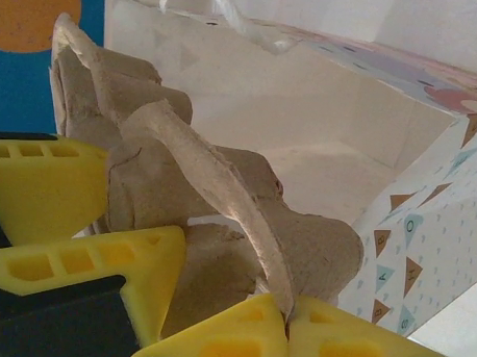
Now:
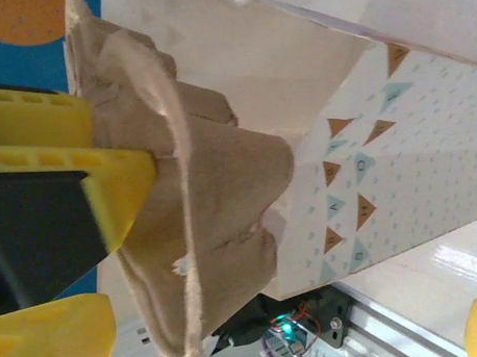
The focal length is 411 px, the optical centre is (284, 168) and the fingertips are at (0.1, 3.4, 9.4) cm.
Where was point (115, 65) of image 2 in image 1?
[150, 137]
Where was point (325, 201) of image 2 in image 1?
[374, 272]
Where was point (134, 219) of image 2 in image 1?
[169, 304]
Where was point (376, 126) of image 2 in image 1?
[435, 190]
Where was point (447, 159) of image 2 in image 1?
out of view
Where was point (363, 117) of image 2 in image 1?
[426, 187]
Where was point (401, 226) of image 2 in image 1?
[444, 281]
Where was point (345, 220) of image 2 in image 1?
[393, 288]
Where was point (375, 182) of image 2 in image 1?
[422, 241]
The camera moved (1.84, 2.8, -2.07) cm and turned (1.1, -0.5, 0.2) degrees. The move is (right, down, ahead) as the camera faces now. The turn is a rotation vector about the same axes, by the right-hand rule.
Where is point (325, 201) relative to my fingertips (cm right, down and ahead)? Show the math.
Match in image 1: (374, 272)
Lens distortion: small
With the camera's turn undone = (374, 272) rotated by (-1.1, 0.5, -0.2) degrees = (379, 280)
Shift in y = 280 − 201 = 79 px
Pixels from centre = 280 − 168 = 112 px
Depth = (focal length × move down − pixels from centre × move ahead) ÷ shift = (411 × 2.8 − 112 × (-2.07)) ÷ 79 = (1150.8 − (-231.84)) ÷ 79 = 1382.64 ÷ 79 = 17.5 cm
Right of the camera = (x − centre x) × depth ÷ focal length = (325 − 284) × 17.5 ÷ 411 = 1.7 cm
Down from the camera = (y − centre y) × depth ÷ focal length = (201 − 168) × 17.5 ÷ 411 = 1.4 cm
From the fingertips = (right, down, depth) − fingertips = (1.7, 1.4, 17.5) − (0.1, 3.4, 9.4) = (1.6, -2.0, 8.1) cm
Between the fingers? no
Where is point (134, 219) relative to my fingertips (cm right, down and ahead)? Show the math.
Match in image 1: (169, 304)
Lens distortion: small
With the camera's turn undone = (169, 304) rotated by (-1.1, 0.5, -0.2) degrees = (173, 313)
Shift in y = 313 − 219 = 94 px
Pixels from centre = 313 − 168 = 145 px
Depth = (focal length × move down − pixels from centre × move ahead) ÷ shift = (411 × 2.8 − 145 × (-2.07)) ÷ 94 = (1150.8 − (-300.15)) ÷ 94 = 1450.95 ÷ 94 = 15.4 cm
Right of the camera = (x − centre x) × depth ÷ focal length = (134 − 284) × 15.4 ÷ 411 = -5.6 cm
Down from the camera = (y − centre y) × depth ÷ focal length = (219 − 168) × 15.4 ÷ 411 = 1.9 cm
From the fingertips = (right, down, depth) − fingertips = (-5.6, 1.9, 15.4) − (0.1, 3.4, 9.4) = (-5.7, -1.5, 6.0) cm
Between the fingers? no
